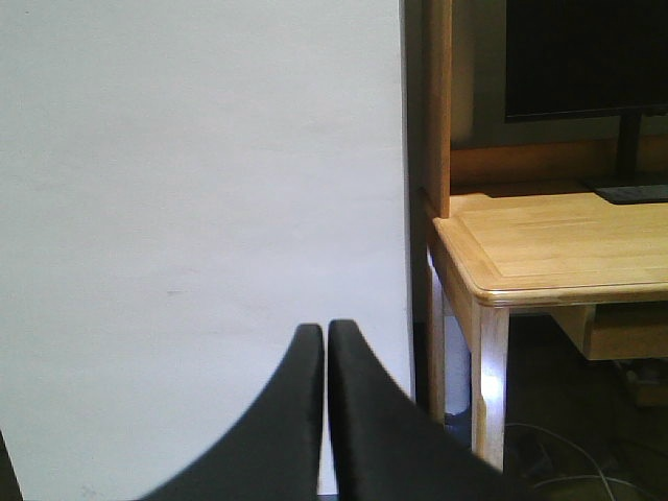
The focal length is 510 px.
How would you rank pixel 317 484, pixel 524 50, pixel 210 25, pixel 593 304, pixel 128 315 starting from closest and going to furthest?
pixel 317 484 → pixel 593 304 → pixel 210 25 → pixel 524 50 → pixel 128 315

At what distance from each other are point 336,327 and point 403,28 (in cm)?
79.5

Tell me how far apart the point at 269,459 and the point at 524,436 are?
1.541 meters

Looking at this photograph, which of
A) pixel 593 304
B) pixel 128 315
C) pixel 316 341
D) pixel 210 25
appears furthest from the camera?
pixel 128 315

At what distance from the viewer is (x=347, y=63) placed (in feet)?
2.751

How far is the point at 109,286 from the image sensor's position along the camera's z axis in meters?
0.981

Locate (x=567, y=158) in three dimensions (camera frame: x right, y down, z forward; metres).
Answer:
(0.510, -0.148, 1.096)

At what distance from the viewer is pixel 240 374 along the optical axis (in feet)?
3.412

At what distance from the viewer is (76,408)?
1075 mm

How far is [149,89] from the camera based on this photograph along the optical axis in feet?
2.818

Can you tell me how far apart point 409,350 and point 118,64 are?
2.389ft

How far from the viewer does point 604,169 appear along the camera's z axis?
3.597 feet

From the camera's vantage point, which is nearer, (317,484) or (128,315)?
(317,484)

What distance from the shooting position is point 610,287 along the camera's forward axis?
0.642 metres

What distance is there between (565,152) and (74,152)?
0.953m

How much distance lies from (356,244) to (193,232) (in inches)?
11.68

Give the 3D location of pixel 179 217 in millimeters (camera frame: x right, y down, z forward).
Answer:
(-259, -20, 933)

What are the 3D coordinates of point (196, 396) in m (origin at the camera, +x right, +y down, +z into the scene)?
(-0.257, 0.341, 1.059)

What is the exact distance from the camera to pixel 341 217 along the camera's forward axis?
927mm

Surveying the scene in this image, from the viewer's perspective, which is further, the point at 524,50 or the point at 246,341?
the point at 246,341

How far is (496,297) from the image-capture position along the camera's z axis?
0.646m

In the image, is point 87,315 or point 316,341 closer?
point 316,341

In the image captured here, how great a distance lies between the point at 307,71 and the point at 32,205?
0.544 metres
